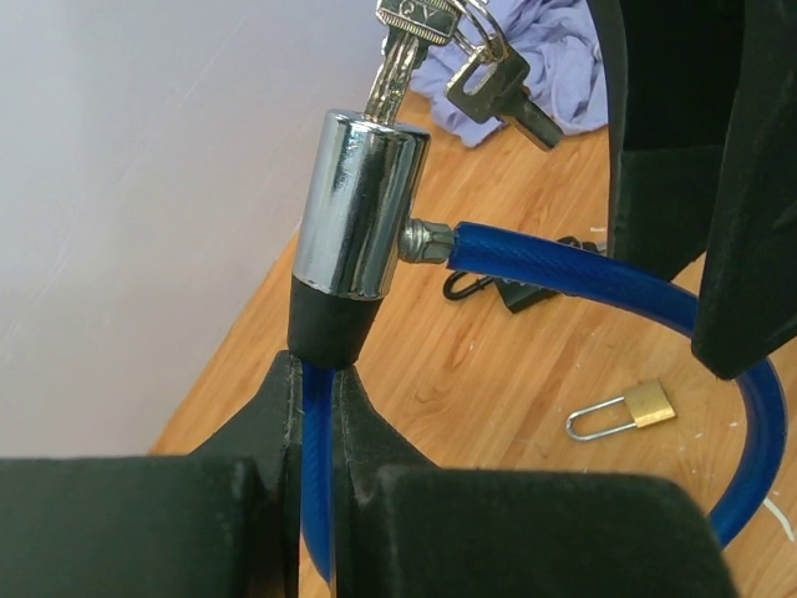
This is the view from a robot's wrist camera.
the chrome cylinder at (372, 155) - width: 2.3 centimetres
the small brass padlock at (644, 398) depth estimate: 38.1 centimetres
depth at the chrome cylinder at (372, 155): 11.2 centimetres
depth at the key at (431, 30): 11.1 centimetres
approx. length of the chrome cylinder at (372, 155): 3.8 centimetres
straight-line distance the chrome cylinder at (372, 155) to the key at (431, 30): 2.8 centimetres
